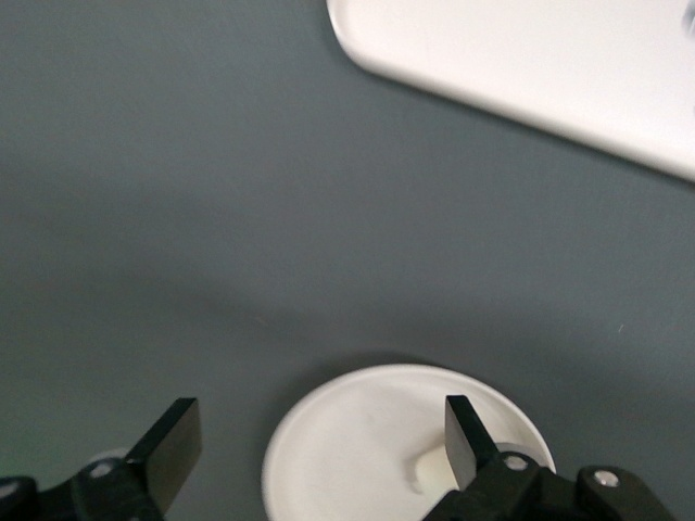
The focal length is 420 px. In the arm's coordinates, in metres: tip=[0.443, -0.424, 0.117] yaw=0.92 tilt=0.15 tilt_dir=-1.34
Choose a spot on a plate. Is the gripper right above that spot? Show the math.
Plate: pixel (370, 445)
Spot straight below the gripper: (354, 317)
Offset right in the picture ≈ 0.011 m
Offset up in the picture ≈ -0.094 m
Picture right, in the arm's axes = (cos(yaw), sin(yaw)) = (cos(0.92), sin(0.92)) = (0.606, 0.796)
Picture up, in the arm's axes = (-sin(yaw), cos(yaw)) = (-0.796, 0.606)
Move = offset right · picture right + offset up · picture up = 0.011 · (0.606, 0.796) + (-0.094) · (-0.796, 0.606) = (0.081, -0.048) m
New position = tip + move = (0.443, -0.424) + (0.081, -0.048) = (0.524, -0.472) m
Distance to move = √(0.081² + (-0.048)²) = 0.094 m
Lined up (within 0.02 m)? 0.094 ≥ 0.02, so no
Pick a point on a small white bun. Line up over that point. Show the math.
Small white bun: pixel (431, 473)
Spot straight below the gripper: (354, 317)
Offset right in the picture ≈ 0.054 m
Offset up in the picture ≈ -0.112 m
Picture right, in the arm's axes = (cos(yaw), sin(yaw)) = (cos(0.92), sin(0.92)) = (0.606, 0.796)
Picture up, in the arm's axes = (-sin(yaw), cos(yaw)) = (-0.796, 0.606)
Move = offset right · picture right + offset up · picture up = 0.054 · (0.606, 0.796) + (-0.112) · (-0.796, 0.606) = (0.122, -0.025) m
New position = tip + move = (0.443, -0.424) + (0.122, -0.025) = (0.565, -0.449) m
Distance to move = √(0.122² + (-0.025)²) = 0.125 m
Lined up to begin with (within 0.02 m)? 0.125 ≥ 0.02, so no
